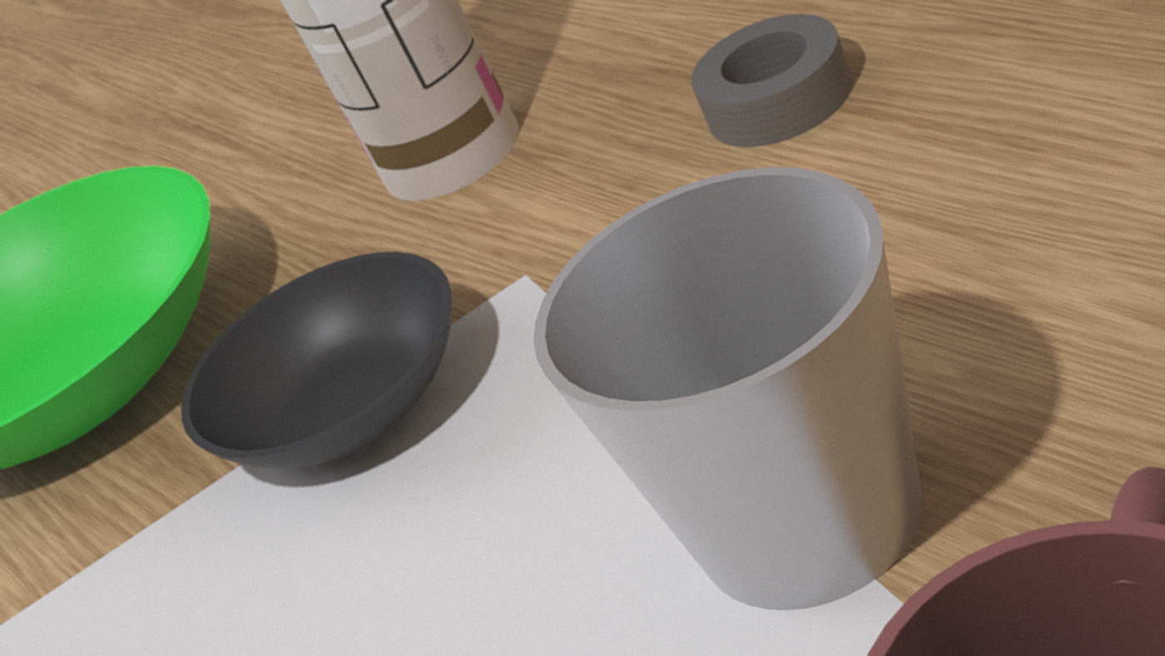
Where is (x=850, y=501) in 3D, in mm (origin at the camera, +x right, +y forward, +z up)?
(63, 386, -40)

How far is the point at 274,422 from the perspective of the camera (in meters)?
0.555

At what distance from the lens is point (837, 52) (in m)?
0.574

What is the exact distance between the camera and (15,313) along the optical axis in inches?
26.68

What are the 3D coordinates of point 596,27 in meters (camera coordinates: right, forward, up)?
(0.006, 0.700, 0.127)

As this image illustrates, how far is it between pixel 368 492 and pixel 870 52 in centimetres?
24.3

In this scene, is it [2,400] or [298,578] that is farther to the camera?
[2,400]

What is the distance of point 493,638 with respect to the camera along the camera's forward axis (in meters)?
0.443

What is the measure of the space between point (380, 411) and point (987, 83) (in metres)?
0.230

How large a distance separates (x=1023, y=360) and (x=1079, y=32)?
0.529ft

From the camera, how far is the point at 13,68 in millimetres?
950

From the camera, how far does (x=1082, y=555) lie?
285 millimetres

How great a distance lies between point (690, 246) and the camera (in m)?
0.424

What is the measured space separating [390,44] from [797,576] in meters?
0.288

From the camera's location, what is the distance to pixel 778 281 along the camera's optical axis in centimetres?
42.5

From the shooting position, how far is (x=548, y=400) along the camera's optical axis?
1.687 ft

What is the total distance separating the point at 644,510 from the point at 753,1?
278 mm

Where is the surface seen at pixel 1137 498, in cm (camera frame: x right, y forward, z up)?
(9.9, 29.6, -3.0)

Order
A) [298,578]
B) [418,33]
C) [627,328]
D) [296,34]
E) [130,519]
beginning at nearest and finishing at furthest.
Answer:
[627,328], [298,578], [130,519], [418,33], [296,34]

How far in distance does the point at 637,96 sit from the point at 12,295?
0.270m

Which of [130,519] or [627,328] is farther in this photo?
[130,519]

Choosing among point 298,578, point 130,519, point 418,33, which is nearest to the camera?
point 298,578
